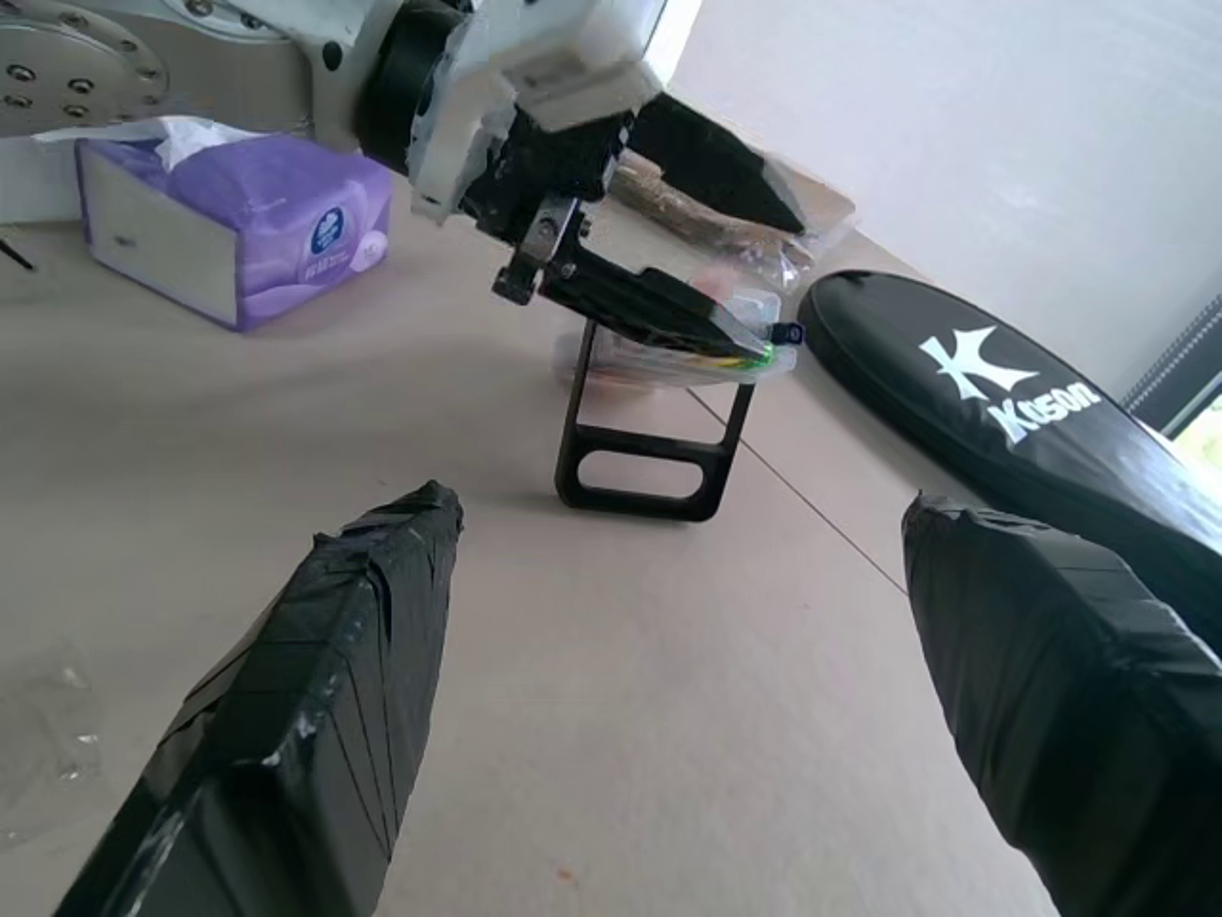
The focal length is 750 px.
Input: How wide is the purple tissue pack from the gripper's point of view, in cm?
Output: 9.1 cm
